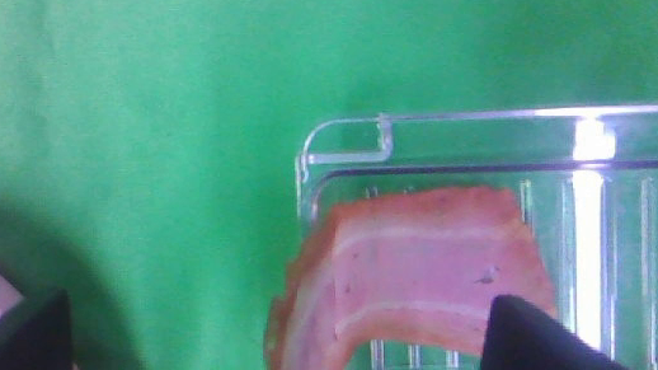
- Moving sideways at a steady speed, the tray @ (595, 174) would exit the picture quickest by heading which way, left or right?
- Right.
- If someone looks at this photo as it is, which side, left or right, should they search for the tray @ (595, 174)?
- Right.
